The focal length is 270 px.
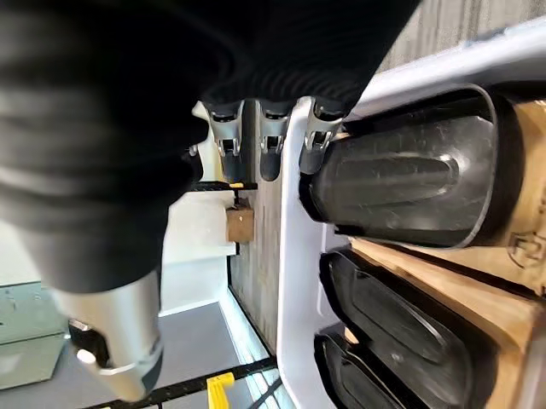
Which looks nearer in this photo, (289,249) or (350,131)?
(350,131)

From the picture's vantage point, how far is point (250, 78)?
0.073 metres

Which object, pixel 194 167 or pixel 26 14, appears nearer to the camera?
pixel 26 14

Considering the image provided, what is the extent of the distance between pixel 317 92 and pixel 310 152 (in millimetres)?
74

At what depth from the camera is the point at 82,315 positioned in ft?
0.207

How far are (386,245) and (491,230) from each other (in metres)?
0.145

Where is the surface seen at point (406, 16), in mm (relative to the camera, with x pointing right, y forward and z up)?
(35, 64, 48)

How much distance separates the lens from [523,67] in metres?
0.195

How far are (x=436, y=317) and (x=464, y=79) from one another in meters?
0.230

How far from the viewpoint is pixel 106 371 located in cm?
7.0

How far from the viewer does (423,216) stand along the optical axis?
273 millimetres

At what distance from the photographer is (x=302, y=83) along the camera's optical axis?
7.9 cm

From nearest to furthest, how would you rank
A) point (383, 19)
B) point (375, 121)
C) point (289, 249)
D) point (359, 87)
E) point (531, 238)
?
point (383, 19), point (359, 87), point (531, 238), point (375, 121), point (289, 249)

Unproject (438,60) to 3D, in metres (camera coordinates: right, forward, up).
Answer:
(0.151, 0.229, 0.134)

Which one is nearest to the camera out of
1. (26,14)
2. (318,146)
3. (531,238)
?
(26,14)

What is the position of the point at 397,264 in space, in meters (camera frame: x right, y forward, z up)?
(0.180, 0.353, -0.062)

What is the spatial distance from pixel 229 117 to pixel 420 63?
21.6 centimetres

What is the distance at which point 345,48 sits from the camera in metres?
0.069

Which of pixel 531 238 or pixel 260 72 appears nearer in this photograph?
pixel 260 72

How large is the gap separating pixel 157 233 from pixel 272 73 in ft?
0.171

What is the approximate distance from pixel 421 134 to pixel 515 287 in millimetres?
170

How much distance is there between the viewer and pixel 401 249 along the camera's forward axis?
0.357 meters

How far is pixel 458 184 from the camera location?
0.243 meters
